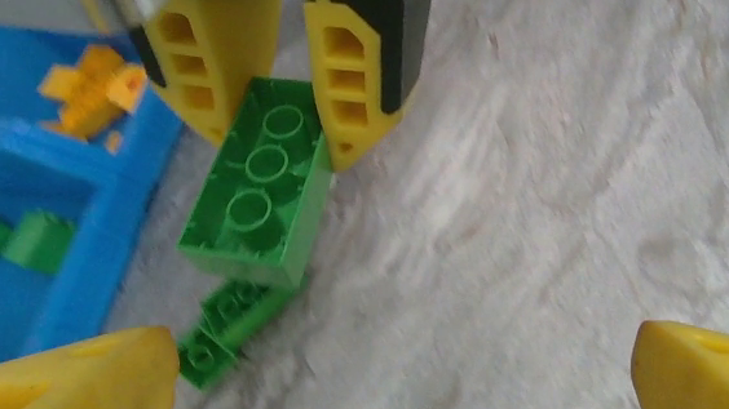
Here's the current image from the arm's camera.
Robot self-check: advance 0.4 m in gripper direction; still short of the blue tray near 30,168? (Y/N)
N.
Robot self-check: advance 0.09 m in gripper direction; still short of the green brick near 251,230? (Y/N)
N.
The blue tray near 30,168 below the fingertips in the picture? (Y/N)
N.
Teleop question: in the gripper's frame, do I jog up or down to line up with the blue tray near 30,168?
Down.
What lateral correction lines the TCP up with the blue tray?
Left: 0.259 m.
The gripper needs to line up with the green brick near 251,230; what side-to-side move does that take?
Left: 0.041 m.
